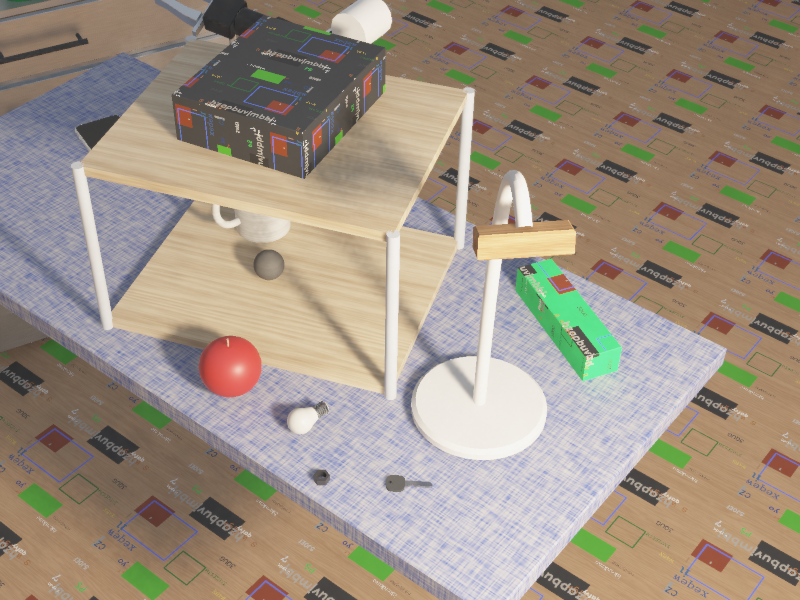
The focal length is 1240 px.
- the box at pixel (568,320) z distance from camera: 1.51 m
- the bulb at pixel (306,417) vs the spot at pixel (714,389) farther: the spot at pixel (714,389)
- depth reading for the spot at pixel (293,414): 1.40 m
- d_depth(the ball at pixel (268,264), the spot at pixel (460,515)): 0.24 m
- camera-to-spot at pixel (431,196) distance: 3.04 m
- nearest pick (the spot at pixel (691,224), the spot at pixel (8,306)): the spot at pixel (8,306)
